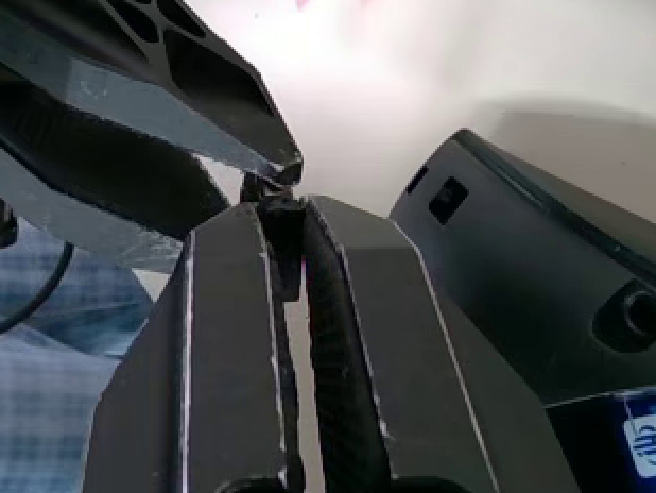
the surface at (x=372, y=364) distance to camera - 6.7 centimetres
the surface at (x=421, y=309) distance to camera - 7.4 centimetres
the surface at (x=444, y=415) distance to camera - 6.5 centimetres
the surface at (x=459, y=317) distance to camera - 7.4 centimetres
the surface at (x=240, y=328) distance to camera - 6.9 centimetres
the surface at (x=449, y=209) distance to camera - 15.3 centimetres
